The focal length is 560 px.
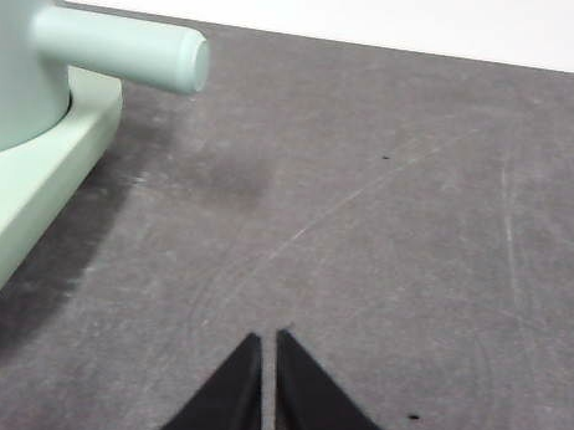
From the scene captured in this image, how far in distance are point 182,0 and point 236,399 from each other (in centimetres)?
67.0

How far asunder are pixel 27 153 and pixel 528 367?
0.902ft

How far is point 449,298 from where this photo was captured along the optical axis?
321 millimetres

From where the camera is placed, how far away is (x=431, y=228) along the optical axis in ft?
1.241

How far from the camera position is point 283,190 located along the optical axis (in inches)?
15.50

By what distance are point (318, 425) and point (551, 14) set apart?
691mm

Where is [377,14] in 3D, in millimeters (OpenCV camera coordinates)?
(107, -239, 673)

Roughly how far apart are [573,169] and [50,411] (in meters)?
0.435

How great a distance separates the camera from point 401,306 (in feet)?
1.019

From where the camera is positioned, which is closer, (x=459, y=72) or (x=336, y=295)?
(x=336, y=295)

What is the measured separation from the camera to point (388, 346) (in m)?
0.284

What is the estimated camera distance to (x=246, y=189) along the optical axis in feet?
1.270

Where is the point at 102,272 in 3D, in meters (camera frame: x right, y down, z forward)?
(-0.100, 0.031, 0.299)

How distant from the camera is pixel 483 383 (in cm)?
27.3

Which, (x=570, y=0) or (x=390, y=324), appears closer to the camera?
(x=390, y=324)

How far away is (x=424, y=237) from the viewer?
14.47 inches

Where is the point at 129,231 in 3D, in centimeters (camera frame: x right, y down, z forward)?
(-9.4, 1.0, 33.1)

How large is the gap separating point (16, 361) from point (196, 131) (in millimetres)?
249

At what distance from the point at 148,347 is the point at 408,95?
408 mm

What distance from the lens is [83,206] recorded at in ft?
1.131

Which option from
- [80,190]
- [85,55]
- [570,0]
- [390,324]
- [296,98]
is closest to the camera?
[85,55]

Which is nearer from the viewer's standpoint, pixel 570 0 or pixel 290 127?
pixel 290 127

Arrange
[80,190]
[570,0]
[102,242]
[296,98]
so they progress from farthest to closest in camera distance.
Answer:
[570,0] → [296,98] → [80,190] → [102,242]
